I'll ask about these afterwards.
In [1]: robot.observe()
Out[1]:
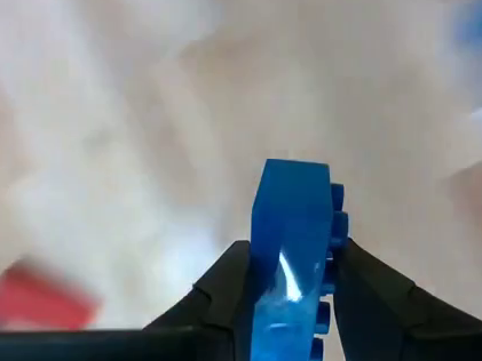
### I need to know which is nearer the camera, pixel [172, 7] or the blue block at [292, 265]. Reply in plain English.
That would be the blue block at [292, 265].

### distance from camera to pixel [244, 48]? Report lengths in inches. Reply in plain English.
Close to 9.4 in.

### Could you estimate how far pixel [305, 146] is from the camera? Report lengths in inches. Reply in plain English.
Around 9.2 in.

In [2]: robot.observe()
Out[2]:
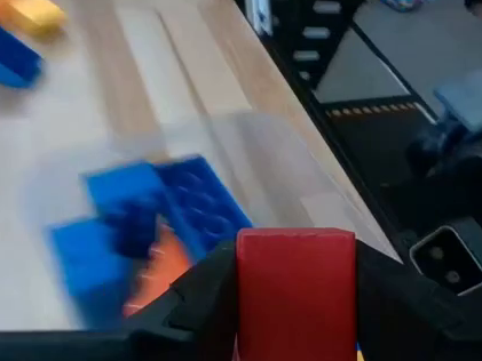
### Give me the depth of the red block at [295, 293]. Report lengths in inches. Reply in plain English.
Maybe 3.5 in.

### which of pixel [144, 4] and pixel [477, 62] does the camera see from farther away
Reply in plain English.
That would be pixel [477, 62].

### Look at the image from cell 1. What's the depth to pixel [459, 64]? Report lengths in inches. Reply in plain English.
Looks like 8.9 in.

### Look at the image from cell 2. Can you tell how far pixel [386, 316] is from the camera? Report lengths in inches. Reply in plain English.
Somewhere near 2.9 in.

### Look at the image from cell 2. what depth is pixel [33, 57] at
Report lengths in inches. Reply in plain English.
It's 11.3 in away.

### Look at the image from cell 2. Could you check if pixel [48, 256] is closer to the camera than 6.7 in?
no

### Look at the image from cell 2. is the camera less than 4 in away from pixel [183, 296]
yes

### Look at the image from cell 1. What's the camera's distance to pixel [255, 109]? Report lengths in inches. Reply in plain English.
Depth: 9.3 in.

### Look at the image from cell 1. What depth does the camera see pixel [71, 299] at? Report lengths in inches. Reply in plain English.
Somewhere near 9.6 in.

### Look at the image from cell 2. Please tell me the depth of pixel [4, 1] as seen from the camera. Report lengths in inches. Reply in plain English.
Close to 12.4 in.

